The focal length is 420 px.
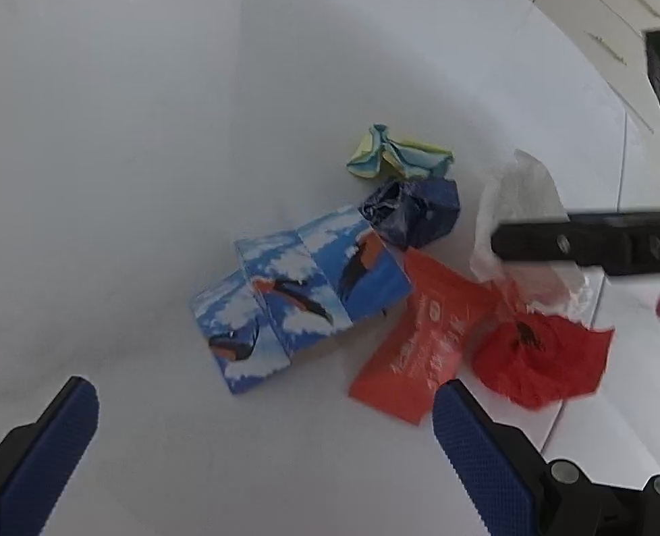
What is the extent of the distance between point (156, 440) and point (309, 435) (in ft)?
0.223

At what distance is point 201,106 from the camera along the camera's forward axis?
0.781 ft

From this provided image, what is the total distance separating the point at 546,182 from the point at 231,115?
0.188 metres

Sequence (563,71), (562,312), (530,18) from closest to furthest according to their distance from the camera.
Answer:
(562,312) < (563,71) < (530,18)

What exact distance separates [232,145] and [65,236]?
0.108 m

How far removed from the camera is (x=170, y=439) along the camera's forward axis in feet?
0.525

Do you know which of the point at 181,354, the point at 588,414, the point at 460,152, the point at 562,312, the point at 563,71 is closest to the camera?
the point at 181,354

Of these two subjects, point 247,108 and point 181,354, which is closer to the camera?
point 181,354

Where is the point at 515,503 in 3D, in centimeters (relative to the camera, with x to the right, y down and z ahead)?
(4.0, 4.7, 6.9)

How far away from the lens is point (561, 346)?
0.184 metres

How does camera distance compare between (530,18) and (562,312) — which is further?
(530,18)

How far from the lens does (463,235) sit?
0.815 feet

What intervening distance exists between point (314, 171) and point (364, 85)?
0.097 metres

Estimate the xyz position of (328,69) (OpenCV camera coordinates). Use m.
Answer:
(0.003, -0.145, 0.282)

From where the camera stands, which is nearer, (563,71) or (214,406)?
(214,406)

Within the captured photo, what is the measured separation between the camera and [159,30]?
0.860 feet

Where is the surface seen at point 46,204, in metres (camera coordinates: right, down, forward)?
(-0.151, -0.035, 0.185)

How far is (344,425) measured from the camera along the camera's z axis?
184 mm

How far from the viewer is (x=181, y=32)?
266mm

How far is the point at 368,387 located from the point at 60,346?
0.477 ft

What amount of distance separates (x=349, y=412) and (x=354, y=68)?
0.241 metres

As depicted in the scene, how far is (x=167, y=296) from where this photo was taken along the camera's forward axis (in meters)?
0.186

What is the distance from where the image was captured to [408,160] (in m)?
0.237
